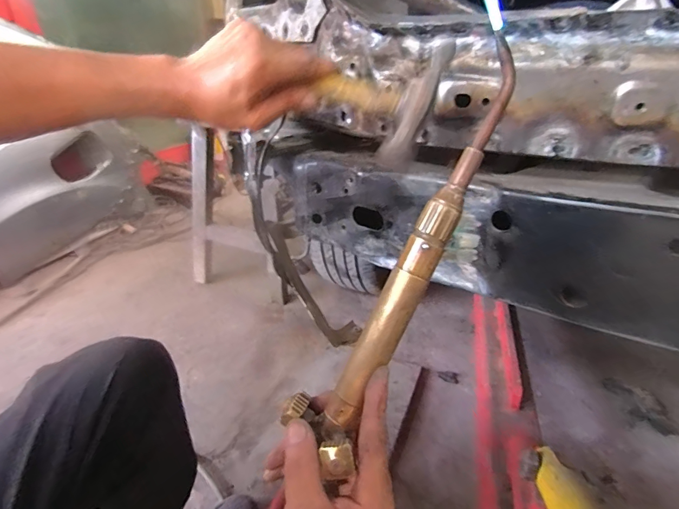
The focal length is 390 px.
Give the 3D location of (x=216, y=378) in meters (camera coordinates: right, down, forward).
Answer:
(-0.335, 0.338, 1.061)

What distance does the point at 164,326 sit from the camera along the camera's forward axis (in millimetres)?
1229

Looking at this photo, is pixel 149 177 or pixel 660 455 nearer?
pixel 660 455

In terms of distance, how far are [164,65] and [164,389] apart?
15.73 inches

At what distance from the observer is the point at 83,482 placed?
431 millimetres

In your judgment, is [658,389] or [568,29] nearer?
[568,29]

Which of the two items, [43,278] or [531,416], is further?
[43,278]

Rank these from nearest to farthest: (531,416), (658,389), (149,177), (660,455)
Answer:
(531,416)
(660,455)
(658,389)
(149,177)

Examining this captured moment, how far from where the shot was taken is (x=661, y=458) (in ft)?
2.780

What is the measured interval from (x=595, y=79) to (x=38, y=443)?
0.630m

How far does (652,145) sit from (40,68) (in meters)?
0.457

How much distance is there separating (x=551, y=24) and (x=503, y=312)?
2.549 feet

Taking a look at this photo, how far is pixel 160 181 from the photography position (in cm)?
198.1

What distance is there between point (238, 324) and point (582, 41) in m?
1.148

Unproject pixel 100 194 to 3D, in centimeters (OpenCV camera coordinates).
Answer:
(-101.3, -25.6, 164.6)

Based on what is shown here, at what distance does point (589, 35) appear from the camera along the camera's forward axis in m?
0.287

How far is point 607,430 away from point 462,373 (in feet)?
1.130

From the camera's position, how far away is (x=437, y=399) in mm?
1007

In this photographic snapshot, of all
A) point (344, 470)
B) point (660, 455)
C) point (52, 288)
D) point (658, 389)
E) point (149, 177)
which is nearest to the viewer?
point (344, 470)

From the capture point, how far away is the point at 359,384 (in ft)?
0.911

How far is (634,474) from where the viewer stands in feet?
2.689

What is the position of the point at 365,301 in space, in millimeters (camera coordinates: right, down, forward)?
(89, 162, 1339)

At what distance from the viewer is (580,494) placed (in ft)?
1.395
